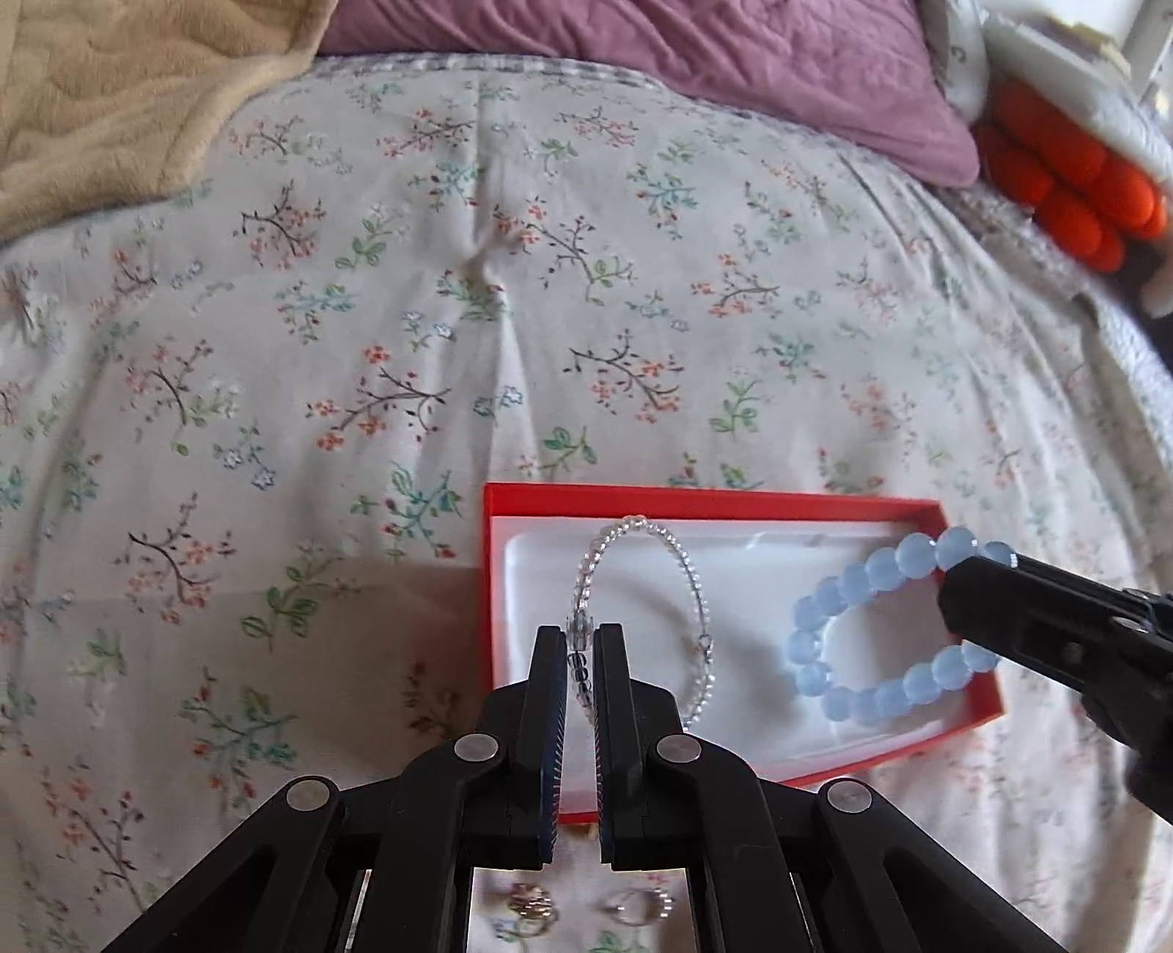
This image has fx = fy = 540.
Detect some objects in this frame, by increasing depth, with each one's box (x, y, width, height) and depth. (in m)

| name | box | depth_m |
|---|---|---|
| silver ring | [507, 882, 52, 57] | 0.139 |
| silver ring | [603, 887, 71, 40] | 0.146 |
| red and white box | [483, 483, 521, 340] | 0.181 |

